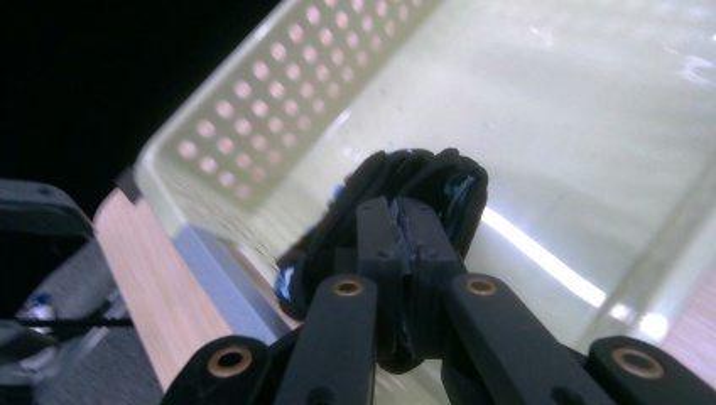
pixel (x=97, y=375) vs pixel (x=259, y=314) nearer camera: Pixel (x=259, y=314).
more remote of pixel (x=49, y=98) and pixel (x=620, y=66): Pixel (x=49, y=98).
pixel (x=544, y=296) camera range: 6.4 in.
